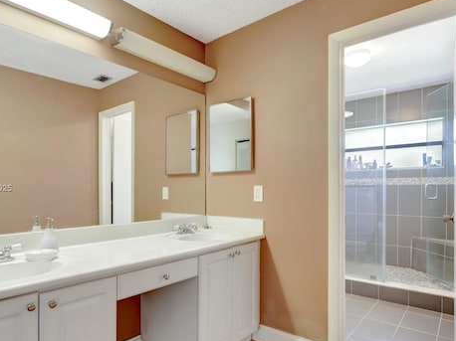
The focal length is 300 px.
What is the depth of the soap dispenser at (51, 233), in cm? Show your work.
Edge pixels: (50, 217), (48, 249)
True size ≈ 16.5 cm
Size in pixels = sqrt((50 - 48)^2 + (249 - 217)^2) = 32 px
Distance from the camera = focal length * true size / size in pixels = 300 * 16.5 / 32 = 154.7 cm
